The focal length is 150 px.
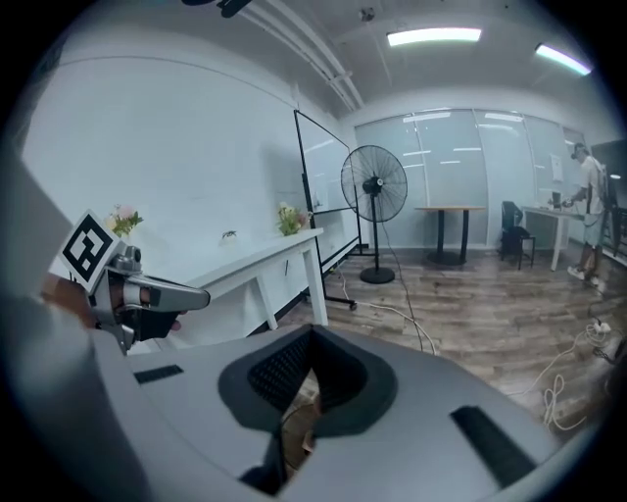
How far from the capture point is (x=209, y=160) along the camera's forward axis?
73.1cm

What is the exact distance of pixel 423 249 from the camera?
7.497 ft

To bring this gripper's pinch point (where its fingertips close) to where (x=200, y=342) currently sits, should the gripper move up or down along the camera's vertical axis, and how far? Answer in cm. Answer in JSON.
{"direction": "down", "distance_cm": 50.6}

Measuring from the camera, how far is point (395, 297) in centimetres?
126.6

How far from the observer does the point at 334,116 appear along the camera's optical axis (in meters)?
2.27

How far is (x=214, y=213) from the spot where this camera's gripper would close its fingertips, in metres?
0.97

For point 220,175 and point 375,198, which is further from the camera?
point 375,198

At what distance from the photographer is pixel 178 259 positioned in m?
0.63

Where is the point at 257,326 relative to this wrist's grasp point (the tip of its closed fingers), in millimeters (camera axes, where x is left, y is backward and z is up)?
(453, -953, -535)

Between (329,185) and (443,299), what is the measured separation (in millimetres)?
1512

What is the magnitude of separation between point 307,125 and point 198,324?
1721 mm

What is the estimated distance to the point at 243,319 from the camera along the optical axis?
3.159 feet

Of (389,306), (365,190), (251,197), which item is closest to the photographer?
(251,197)

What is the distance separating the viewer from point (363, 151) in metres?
1.30

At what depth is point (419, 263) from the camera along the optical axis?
182.4 centimetres

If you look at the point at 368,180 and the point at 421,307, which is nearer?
the point at 421,307

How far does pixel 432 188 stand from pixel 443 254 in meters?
1.12

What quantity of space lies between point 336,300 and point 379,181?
4.041 ft

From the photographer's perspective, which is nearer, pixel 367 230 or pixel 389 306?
pixel 389 306

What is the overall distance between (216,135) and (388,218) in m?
1.67

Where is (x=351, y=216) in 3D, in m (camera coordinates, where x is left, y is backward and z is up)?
(-0.674, -2.686, 0.669)

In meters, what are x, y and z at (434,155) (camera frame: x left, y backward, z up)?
(-2.004, -1.820, 1.623)

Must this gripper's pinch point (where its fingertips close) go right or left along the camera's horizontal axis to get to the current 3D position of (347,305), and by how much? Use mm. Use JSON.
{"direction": "right", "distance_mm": 304}

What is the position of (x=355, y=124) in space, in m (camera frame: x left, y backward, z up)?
(-0.774, -2.292, 2.480)

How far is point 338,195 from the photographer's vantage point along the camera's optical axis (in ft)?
5.11

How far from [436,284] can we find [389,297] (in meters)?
0.57

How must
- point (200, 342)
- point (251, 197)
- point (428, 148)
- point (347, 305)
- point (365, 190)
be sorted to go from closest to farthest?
point (200, 342) < point (251, 197) < point (347, 305) < point (365, 190) < point (428, 148)
